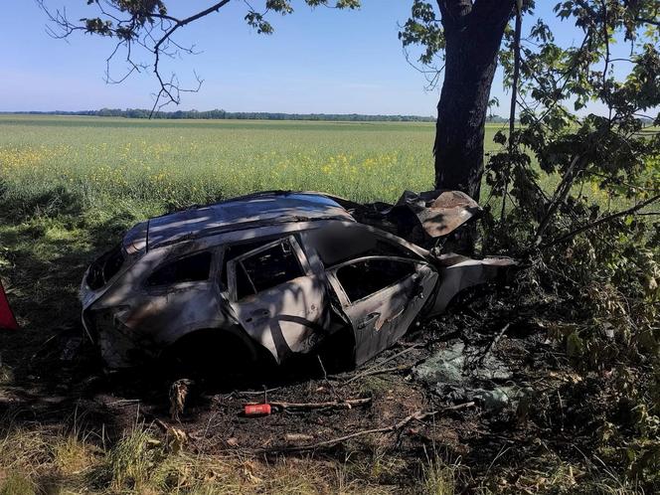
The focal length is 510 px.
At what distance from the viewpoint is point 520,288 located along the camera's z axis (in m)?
6.66

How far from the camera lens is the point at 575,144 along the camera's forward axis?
21.3 ft

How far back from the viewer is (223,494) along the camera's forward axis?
3191mm

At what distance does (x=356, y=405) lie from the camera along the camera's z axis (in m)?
4.46

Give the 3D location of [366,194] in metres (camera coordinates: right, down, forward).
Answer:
(0.86, -1.25, 11.95)

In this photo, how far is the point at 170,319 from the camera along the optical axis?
4.08 meters

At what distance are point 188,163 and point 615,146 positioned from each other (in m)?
13.6

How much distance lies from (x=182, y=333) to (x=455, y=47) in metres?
5.26

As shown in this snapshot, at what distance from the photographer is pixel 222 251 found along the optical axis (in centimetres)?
431

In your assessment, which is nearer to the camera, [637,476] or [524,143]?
[637,476]

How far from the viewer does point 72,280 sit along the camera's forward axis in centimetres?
760

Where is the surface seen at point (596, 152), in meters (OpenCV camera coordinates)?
(3.35, -1.19, 6.36)

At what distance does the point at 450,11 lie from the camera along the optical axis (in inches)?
276

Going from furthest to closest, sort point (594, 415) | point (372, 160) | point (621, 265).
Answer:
point (372, 160)
point (621, 265)
point (594, 415)

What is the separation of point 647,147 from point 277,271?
16.4 feet

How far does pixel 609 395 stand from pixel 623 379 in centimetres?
76

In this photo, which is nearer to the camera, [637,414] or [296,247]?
[637,414]

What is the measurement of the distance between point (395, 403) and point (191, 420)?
5.74 ft

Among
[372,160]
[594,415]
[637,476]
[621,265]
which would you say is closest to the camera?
[637,476]

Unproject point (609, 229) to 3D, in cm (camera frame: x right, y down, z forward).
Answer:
(359, -24, 651)

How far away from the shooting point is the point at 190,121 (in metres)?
78.2

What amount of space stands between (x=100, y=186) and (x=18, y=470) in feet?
34.9

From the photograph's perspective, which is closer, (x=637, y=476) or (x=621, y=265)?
(x=637, y=476)
